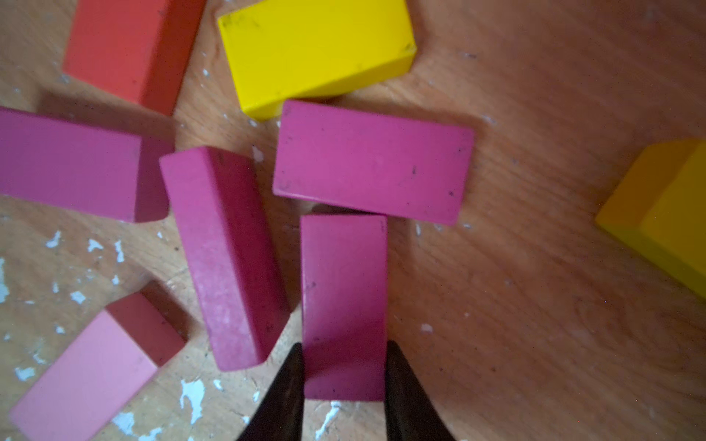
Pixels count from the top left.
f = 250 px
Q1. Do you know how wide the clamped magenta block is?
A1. I'd say 0.028 m.

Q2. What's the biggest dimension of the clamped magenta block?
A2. 0.059 m, roughly.

